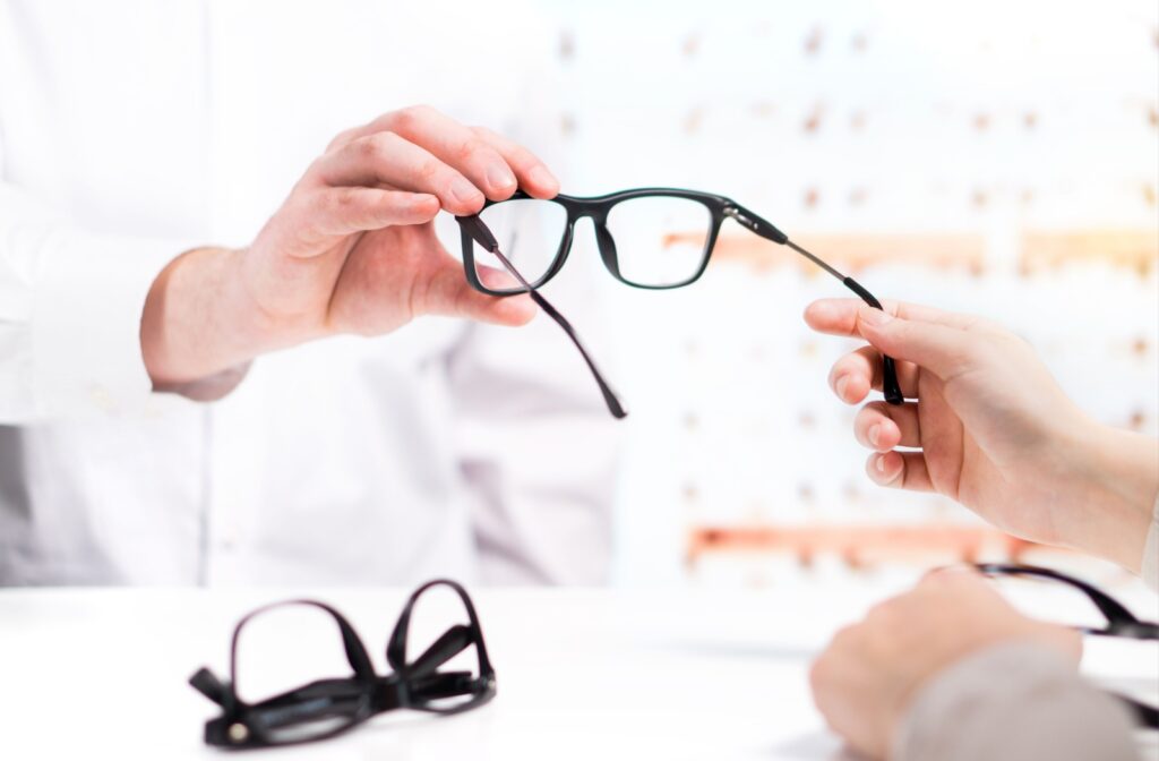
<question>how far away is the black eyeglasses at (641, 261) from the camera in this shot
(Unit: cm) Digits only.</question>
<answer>86.3</answer>
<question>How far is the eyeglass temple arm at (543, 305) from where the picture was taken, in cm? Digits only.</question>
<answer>73.6</answer>
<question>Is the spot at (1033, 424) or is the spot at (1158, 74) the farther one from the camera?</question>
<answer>spot at (1158, 74)</answer>
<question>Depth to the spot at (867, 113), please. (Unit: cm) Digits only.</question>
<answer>115.2</answer>
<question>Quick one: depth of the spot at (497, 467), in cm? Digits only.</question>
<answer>109.4</answer>
